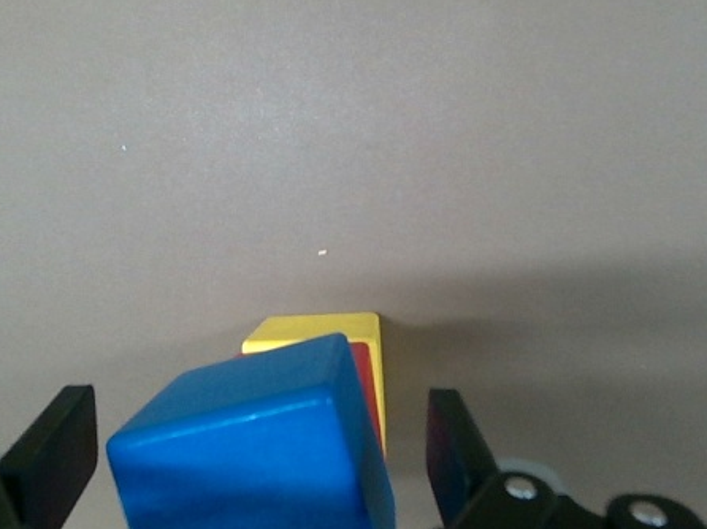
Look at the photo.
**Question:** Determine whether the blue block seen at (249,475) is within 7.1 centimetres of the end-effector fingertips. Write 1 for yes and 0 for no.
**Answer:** 1

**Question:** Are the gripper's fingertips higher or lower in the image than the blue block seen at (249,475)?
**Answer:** higher

